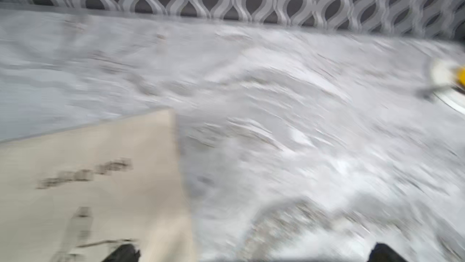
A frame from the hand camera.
side offset from the jaws to the beige bag at (74, 192): Left 199 mm
the beige bag at (74, 192) approach-axis distance ahead of gripper: 143 mm
